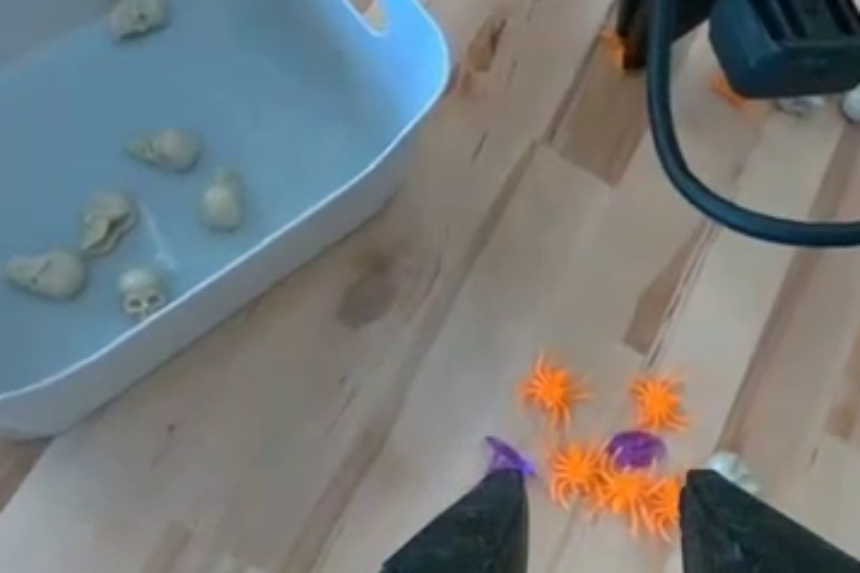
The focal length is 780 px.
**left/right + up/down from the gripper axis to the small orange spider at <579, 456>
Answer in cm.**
right 0.5 cm, then down 8.2 cm

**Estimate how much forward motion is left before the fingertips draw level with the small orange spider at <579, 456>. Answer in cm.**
18.7 cm

